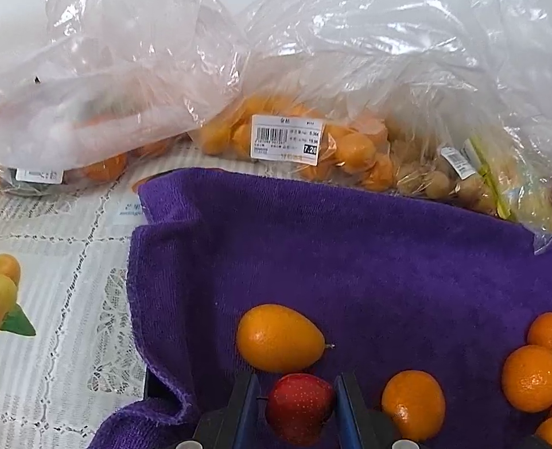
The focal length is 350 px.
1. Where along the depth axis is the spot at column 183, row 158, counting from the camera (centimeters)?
Approx. 28.7cm
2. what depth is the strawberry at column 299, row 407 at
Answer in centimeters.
Approx. 9.7cm
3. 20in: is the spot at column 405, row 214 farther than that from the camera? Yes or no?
No
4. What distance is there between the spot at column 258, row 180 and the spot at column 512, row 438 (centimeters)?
Approx. 22.7cm
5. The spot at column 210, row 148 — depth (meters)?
Approx. 0.287m
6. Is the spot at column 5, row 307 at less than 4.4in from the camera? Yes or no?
No
